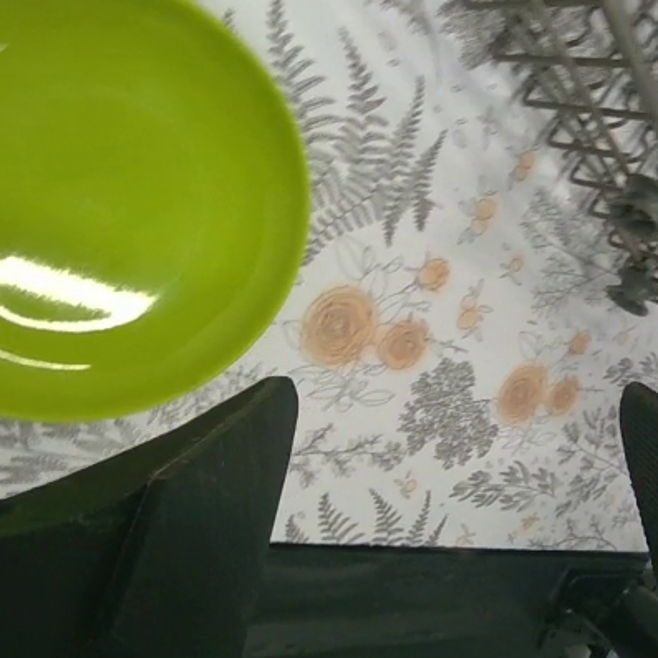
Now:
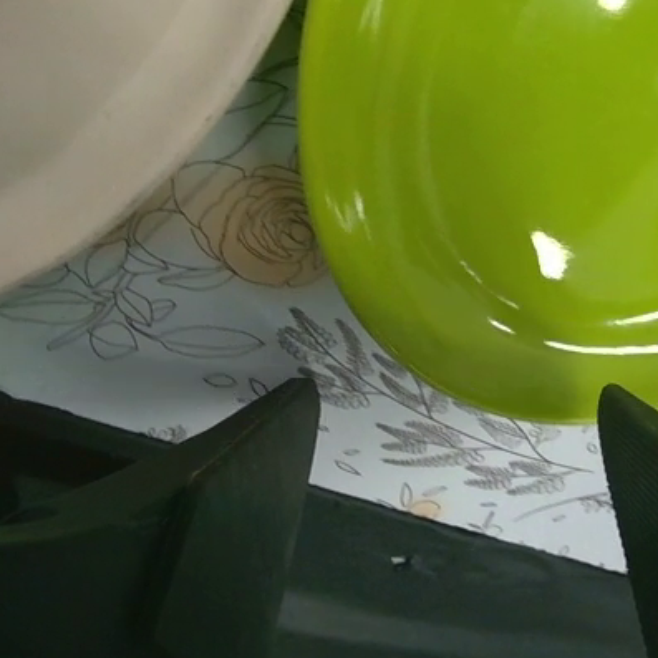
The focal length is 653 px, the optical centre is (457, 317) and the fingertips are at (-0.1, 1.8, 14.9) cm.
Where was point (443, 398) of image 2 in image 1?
[29, 430]
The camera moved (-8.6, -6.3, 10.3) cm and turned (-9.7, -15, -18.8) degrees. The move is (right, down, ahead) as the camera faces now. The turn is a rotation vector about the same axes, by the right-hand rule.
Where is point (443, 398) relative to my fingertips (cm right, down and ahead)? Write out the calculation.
In image 1: (29, 430)
Lens distortion: small
Corrected for the turn = (29, 430) rotated by (9.7, 15, 18.8) degrees = (245, 212)
Shift in x = 245 − 443 = -198 px
Pixels from centre = 245 − 457 = -212 px
Depth = (focal length × move right − pixels from centre × move ahead) ÷ shift = (653 × (-8.6) − (-212) × 10.3) ÷ (-198) = (-5615.8 − (-2183.6)) ÷ (-198) = -3432.2 ÷ (-198) = 17.3 cm
Right of the camera = (x − centre x) × depth ÷ focal length = (443 − 457) × 17.3 ÷ 653 = -0.4 cm
Down from the camera = (y − centre y) × depth ÷ focal length = (398 − 317) × 17.3 ÷ 653 = 2.1 cm
From the fingertips = (right, down, depth) − fingertips = (-0.4, 2.1, 17.3) − (-0.1, 1.8, 14.9) = (-0.3, 0.3, 2.4) cm
Would the fingertips close on that exact spot? no
